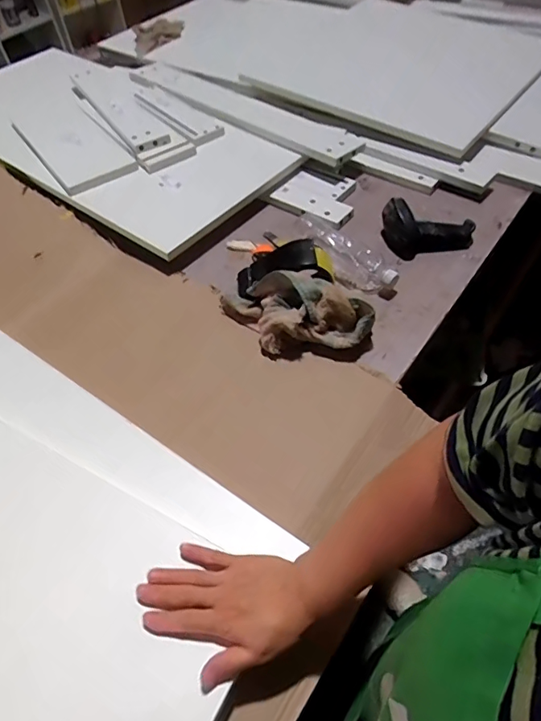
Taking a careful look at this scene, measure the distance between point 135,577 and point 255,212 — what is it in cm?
72.3

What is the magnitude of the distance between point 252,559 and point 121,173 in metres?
0.843

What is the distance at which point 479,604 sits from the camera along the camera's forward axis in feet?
0.776

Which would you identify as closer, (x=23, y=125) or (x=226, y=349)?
(x=226, y=349)

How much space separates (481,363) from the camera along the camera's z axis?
121.3 centimetres

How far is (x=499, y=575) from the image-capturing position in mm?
238

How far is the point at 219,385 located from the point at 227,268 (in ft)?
0.845

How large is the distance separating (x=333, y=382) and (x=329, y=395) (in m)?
0.023

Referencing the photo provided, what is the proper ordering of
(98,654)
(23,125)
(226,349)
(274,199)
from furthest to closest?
(23,125) > (274,199) > (226,349) > (98,654)

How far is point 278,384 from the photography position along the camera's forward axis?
71.1 cm

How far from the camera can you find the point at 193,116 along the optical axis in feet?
3.580

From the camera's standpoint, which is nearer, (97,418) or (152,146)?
(97,418)

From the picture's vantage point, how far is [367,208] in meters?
0.978

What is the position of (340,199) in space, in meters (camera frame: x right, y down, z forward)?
(0.143, -0.332, 0.992)

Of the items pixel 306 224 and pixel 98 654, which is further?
pixel 306 224

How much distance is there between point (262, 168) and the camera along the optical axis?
1015 millimetres

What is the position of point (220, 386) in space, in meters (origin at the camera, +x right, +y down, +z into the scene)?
(-0.074, 0.039, 0.718)

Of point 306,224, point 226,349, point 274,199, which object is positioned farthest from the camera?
point 274,199

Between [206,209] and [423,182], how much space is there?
460 millimetres

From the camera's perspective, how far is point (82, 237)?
0.931 m

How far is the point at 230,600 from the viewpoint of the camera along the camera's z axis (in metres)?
0.464

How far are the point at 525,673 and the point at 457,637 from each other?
0.045 metres

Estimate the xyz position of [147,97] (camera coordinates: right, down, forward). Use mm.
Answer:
(-289, -618, 1133)
